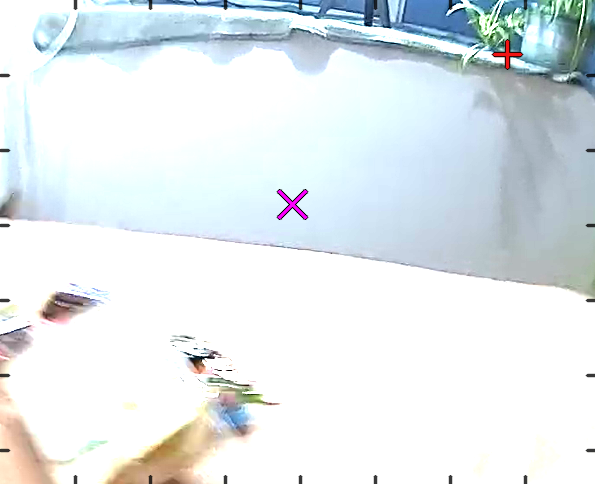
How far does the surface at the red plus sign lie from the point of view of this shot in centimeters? The camera sees the surface at the red plus sign at a depth of 78.3 cm.
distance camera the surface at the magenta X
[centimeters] The surface at the magenta X has a depth from the camera of 89.8 cm.
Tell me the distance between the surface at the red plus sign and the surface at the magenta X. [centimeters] The vector from the surface at the red plus sign to the surface at the magenta X has a length of 43.7 cm.
